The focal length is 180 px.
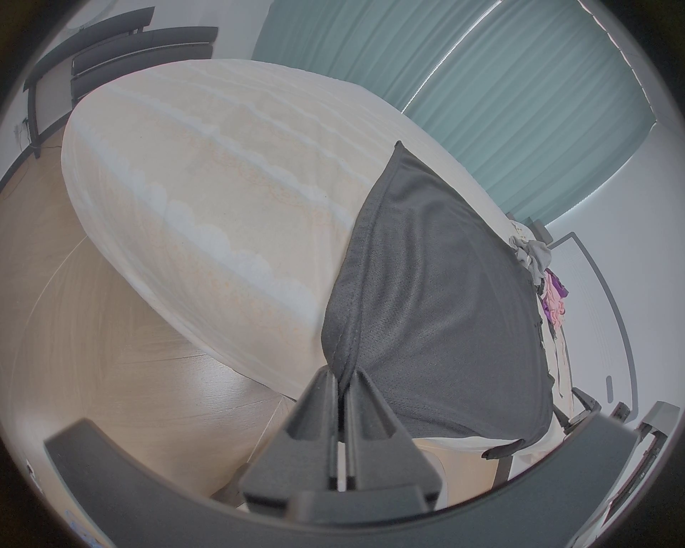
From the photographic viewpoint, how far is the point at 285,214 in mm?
117

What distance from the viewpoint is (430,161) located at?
42.2 centimetres

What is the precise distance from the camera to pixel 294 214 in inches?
4.75

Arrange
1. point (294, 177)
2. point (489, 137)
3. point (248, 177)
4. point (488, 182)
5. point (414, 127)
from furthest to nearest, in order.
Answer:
point (488, 182) → point (489, 137) → point (414, 127) → point (294, 177) → point (248, 177)

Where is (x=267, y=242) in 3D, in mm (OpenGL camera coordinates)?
(-44, 19, -104)

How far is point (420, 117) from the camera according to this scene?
114.1 cm

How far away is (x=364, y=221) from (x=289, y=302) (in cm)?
9.1

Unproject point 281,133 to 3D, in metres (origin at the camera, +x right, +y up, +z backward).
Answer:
(-0.063, 0.146, -0.159)

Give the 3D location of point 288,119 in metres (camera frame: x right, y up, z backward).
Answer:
(-0.066, 0.190, -0.181)

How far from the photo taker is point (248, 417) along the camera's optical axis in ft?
1.188

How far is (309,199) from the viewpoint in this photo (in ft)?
0.435

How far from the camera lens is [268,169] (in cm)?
12.8

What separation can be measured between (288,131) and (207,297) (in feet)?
0.605

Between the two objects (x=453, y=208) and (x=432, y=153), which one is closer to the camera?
(x=453, y=208)

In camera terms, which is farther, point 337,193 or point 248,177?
point 337,193

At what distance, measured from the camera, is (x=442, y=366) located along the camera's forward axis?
133 millimetres

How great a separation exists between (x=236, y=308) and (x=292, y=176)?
10.8 centimetres

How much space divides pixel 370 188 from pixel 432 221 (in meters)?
0.094

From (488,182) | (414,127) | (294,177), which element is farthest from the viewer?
(488,182)

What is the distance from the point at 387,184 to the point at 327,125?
0.131 m

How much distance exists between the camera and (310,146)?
17.0cm

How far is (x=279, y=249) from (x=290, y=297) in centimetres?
2.9

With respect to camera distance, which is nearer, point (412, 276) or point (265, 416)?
point (412, 276)
